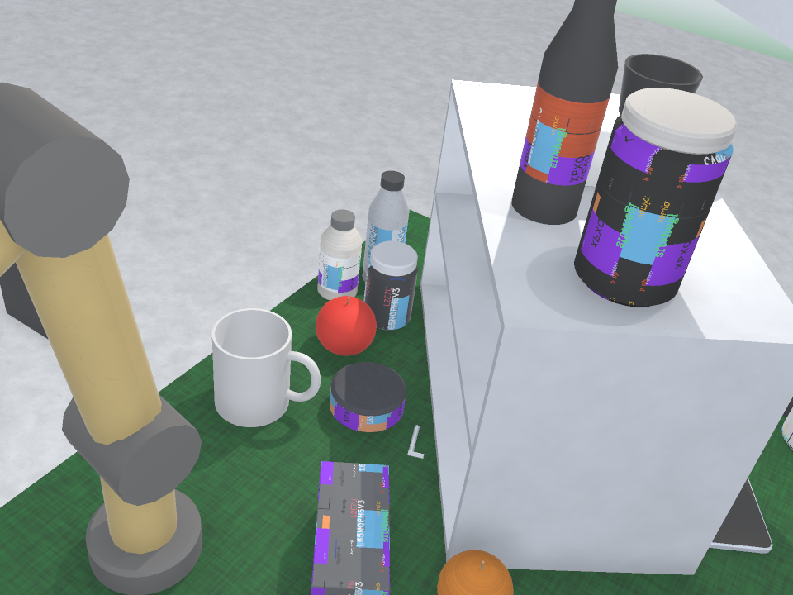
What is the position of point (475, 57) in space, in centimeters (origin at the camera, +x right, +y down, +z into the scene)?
(41.5, -126.3, 434.8)

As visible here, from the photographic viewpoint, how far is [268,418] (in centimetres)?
90.1

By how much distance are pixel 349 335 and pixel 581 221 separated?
33.6 centimetres

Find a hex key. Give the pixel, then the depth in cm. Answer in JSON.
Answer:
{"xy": [413, 444], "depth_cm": 89.9}

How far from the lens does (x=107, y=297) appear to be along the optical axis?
545 millimetres

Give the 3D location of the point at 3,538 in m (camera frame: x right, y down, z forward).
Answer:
(-0.362, 0.222, 0.761)

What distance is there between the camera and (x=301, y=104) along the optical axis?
3.682 metres

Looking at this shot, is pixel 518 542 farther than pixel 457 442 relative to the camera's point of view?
No

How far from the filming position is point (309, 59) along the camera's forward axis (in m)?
4.097

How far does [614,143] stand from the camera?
1.940ft

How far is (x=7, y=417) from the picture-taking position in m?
2.083

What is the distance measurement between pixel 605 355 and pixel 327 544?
11.28 inches

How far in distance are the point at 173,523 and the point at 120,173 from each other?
0.370 m

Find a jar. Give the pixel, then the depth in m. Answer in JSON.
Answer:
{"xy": [653, 195], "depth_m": 0.578}

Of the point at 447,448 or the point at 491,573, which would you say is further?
the point at 447,448

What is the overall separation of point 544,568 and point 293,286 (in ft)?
6.305

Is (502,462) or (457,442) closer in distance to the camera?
(502,462)

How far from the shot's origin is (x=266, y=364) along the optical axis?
0.849m

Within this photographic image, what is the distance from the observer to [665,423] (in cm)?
67.5
